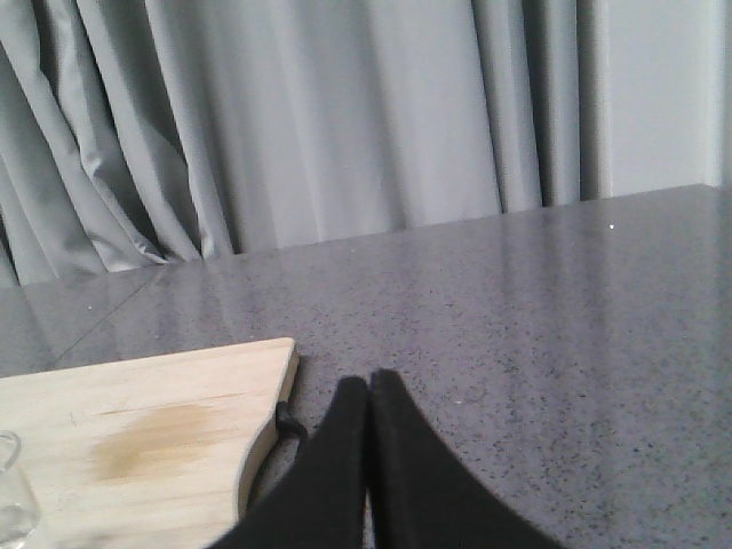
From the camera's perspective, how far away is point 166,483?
0.26 meters

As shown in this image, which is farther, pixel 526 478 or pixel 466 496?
pixel 526 478

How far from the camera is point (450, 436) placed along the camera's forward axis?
289mm

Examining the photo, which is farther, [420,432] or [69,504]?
[69,504]

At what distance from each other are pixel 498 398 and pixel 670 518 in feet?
0.35

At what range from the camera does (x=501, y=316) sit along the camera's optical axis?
41.4cm

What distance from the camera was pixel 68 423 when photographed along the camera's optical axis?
33.2cm

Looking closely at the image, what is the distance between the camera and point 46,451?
12.06 inches

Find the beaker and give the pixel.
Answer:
(9,493)

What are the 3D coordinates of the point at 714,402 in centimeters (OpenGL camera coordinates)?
(17.1, -6.9, -28.1)

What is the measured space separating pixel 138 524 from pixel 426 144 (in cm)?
53.1

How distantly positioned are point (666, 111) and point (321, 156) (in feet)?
1.32

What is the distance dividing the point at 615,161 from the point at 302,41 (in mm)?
393

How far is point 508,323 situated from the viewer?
402 millimetres

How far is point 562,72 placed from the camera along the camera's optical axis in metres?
0.64

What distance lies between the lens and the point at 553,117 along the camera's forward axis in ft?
2.17

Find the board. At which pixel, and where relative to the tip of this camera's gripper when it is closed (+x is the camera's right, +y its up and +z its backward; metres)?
(150, 447), offset (-0.114, -0.064, -0.174)

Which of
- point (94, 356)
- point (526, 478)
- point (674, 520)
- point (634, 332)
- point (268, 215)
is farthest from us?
point (268, 215)

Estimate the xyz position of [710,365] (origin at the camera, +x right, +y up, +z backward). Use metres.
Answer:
(0.188, -0.057, -0.312)
